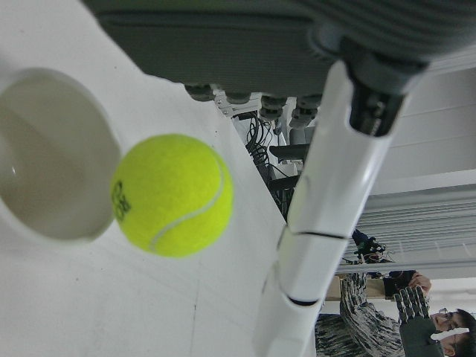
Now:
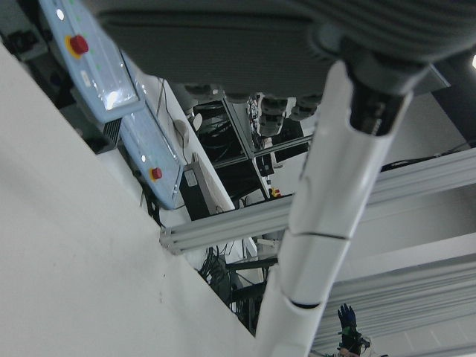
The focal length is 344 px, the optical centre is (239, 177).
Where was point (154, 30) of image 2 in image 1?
on the gripper
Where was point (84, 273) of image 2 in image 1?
[144, 91]
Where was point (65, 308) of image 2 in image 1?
[127, 117]
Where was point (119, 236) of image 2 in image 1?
hidden
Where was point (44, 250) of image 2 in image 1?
[105, 46]
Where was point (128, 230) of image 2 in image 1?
hidden
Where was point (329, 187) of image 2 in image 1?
moved
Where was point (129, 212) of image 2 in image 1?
hidden
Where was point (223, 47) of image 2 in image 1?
on the gripper
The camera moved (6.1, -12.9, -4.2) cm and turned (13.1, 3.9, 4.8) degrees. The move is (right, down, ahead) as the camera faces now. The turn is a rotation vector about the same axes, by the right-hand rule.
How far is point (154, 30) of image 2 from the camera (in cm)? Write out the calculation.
Match in image 1: it moves with the camera, so can't triangulate
Depth ~ 8.1 cm
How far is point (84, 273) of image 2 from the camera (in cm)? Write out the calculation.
Match in image 1: (144, 91)
Lens distortion: small
Without the rotation = (144, 91) rotated by (-13.1, -3.9, -4.8) degrees = (118, 179)
Shift in y = 179 - 273 = -94 px
Pixels from centre = 179 - 177 = 2 px
Depth = (focal length * move down - pixels from centre * move ahead) / shift = (344 * (-12.9) - 2 * (-4.2)) / (-94) = (-4437.6 - (-8.4)) / (-94) = -4429.2 / (-94) = 47.1 cm
